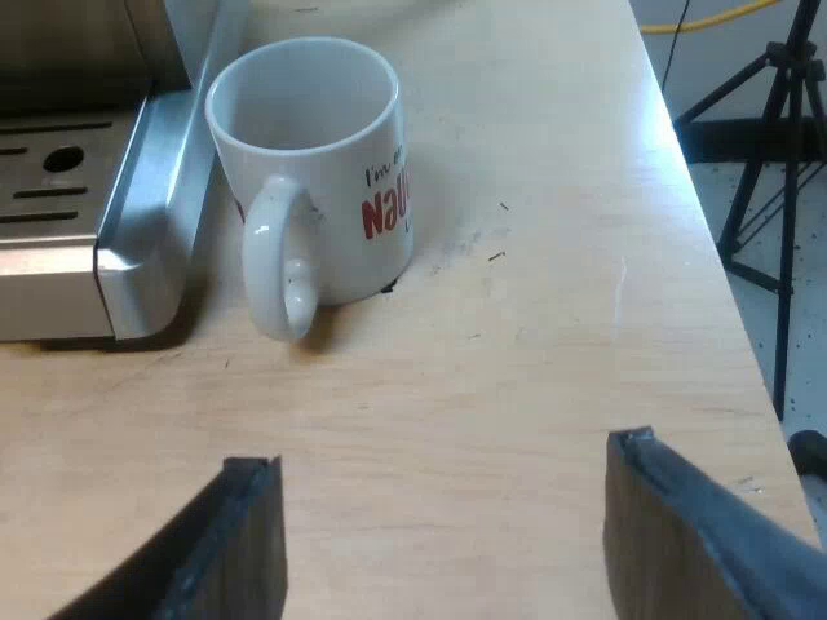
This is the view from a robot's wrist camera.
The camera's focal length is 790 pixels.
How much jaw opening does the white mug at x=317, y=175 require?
around 3.0 in
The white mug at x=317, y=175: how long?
around 4.8 in
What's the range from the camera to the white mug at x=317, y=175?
around 12.4 in
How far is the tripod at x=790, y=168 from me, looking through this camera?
around 45.9 in
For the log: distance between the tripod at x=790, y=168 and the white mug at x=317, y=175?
around 41.0 in
